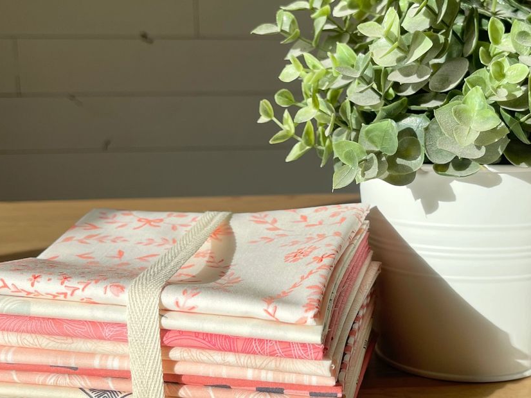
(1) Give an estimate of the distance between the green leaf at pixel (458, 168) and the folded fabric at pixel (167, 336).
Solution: 175 millimetres.
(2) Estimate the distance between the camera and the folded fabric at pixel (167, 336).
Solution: 517 millimetres.
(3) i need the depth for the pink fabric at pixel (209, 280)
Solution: 539 millimetres.
